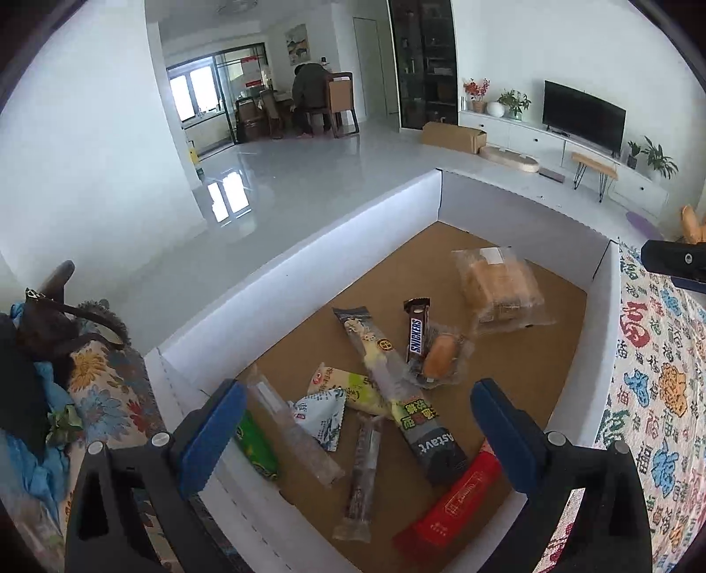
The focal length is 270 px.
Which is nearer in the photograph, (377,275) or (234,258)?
(377,275)

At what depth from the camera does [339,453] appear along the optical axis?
21.6 cm

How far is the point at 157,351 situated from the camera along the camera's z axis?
7.70 inches

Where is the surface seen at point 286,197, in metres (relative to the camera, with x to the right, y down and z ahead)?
(-0.528, -0.795, 1.877)

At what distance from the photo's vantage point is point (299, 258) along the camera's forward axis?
0.273 meters

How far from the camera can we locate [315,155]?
2.522m

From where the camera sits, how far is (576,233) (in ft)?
0.896

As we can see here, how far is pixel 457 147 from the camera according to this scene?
224.0 centimetres

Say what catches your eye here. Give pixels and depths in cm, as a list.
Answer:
- small wrapped bun (438, 352): 24.9 cm
- dark long pack (423, 423): 20.0 cm
- white cardboard box (308, 251): 27.6 cm
- green pack (256, 445): 20.9 cm
- red pack (449, 506): 15.6 cm

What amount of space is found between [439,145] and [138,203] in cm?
267.5

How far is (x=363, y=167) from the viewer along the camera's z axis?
6.967 feet

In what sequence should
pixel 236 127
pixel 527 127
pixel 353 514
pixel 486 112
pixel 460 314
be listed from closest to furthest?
pixel 353 514 < pixel 460 314 < pixel 527 127 < pixel 486 112 < pixel 236 127

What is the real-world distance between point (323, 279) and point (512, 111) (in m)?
2.943

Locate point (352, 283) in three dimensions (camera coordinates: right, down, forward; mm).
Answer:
(-6, -26, 357)

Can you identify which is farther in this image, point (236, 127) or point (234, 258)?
point (236, 127)

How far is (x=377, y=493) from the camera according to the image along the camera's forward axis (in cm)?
18.6

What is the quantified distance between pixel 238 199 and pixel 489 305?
2.240 metres

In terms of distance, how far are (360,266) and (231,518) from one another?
308 millimetres
